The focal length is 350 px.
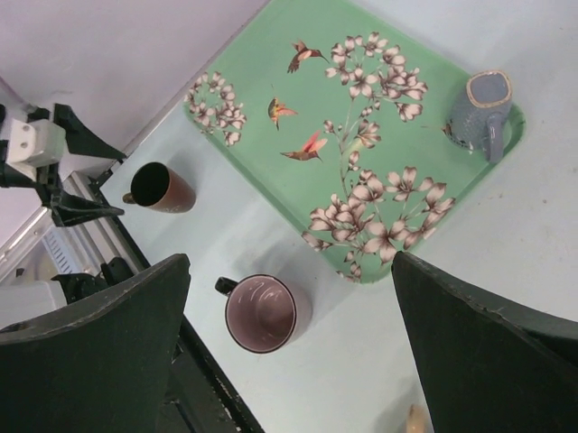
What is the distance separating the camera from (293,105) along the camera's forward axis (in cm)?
54.6

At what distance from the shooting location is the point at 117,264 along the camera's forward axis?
579 millimetres

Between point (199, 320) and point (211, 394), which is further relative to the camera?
point (199, 320)

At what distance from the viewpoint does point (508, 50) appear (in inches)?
18.43

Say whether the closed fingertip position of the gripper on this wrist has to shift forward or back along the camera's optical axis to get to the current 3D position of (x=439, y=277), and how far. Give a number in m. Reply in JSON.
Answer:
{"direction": "back", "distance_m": 0.040}

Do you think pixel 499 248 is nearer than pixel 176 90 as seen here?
Yes

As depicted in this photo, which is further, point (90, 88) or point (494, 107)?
point (90, 88)

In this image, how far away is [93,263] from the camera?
60.2cm

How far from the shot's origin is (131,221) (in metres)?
0.602

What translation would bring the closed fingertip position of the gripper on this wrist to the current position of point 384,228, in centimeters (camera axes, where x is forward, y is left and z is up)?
(31.6, -12.1, 0.4)

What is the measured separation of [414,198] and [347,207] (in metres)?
0.088

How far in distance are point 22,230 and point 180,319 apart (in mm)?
720

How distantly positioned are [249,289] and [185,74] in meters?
0.450

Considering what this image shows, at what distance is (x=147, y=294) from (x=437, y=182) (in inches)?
16.77

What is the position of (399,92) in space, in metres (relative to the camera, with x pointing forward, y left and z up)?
(0.498, -0.151, 0.179)

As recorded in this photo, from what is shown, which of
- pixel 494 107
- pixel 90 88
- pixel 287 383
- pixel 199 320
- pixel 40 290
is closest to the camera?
pixel 494 107

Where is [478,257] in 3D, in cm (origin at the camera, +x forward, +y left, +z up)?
(42.7, -22.5, -4.7)

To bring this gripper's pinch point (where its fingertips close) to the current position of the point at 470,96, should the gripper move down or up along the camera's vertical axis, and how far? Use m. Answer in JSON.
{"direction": "up", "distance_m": 0.149}

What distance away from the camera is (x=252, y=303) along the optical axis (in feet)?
1.546

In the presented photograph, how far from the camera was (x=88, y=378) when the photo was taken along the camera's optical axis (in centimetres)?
7.7

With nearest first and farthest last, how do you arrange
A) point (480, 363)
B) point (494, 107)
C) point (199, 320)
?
point (480, 363) → point (494, 107) → point (199, 320)

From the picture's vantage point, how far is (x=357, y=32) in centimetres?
54.0

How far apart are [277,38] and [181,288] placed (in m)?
0.554

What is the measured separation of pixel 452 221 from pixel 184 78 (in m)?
0.543

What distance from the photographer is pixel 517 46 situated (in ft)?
1.527

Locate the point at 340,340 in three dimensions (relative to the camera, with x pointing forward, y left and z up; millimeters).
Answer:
(455, -62, -158)

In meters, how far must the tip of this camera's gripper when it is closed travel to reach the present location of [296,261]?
0.349
